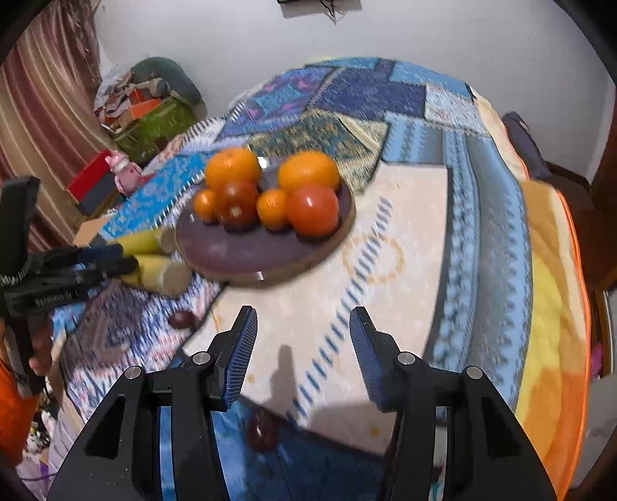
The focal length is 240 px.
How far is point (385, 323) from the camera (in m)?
0.16
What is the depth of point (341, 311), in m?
0.17
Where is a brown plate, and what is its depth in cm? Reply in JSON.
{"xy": [231, 254], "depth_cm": 22.4}
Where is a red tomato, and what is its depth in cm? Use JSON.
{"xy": [312, 210], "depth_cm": 19.0}
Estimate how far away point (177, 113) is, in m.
1.25
